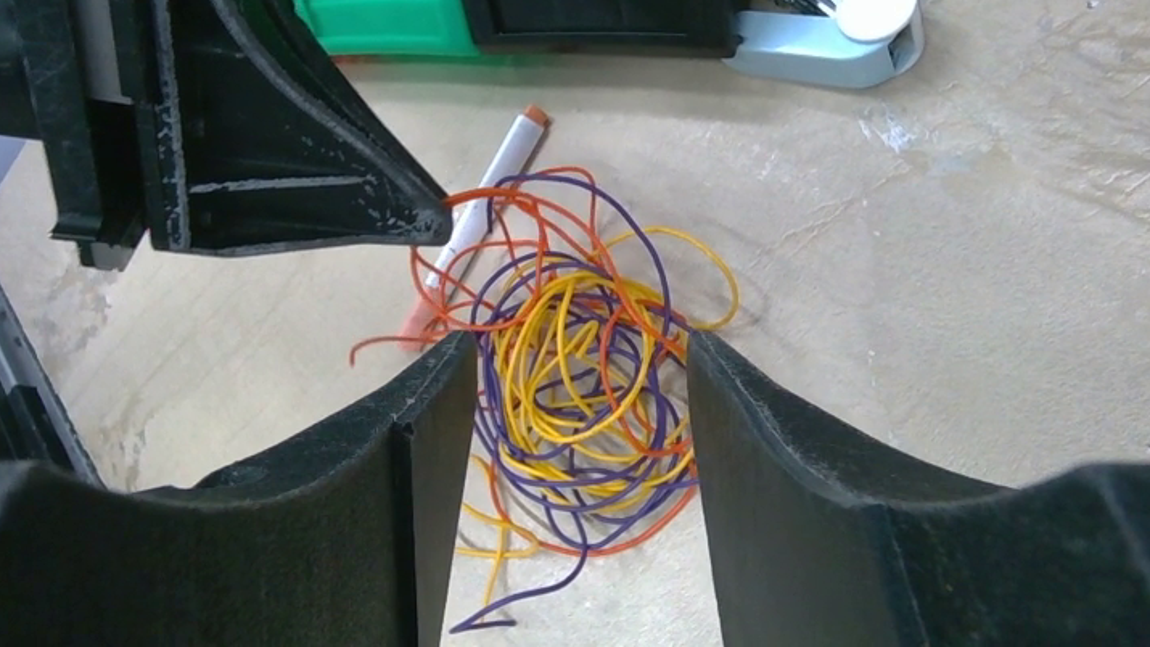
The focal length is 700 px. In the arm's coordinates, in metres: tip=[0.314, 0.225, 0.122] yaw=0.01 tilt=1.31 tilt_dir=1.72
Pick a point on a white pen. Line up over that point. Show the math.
White pen: at (529, 127)
Going straight down, the gripper lands at: (734, 421)
Offset right in the picture ≈ -0.077 m
Offset up in the picture ≈ 0.134 m
Picture right, in the arm's axes = (cos(yaw), sin(yaw)) = (cos(0.01), sin(0.01)) = (1.000, 0.010)
Picture up, in the arm's axes = (-sin(yaw), cos(yaw)) = (-0.010, 1.000)
Move = offset right · picture right + offset up · picture up = -0.077 · (1.000, 0.010) + 0.134 · (-0.010, 1.000) = (-0.078, 0.133) m
New position = tip + move = (0.314, 0.225) + (-0.078, 0.133) = (0.236, 0.358) m
Distance to move = √((-0.078)² + 0.133²) = 0.154 m
Lined up already (within 0.02 m)? 0.154 ≥ 0.02, so no
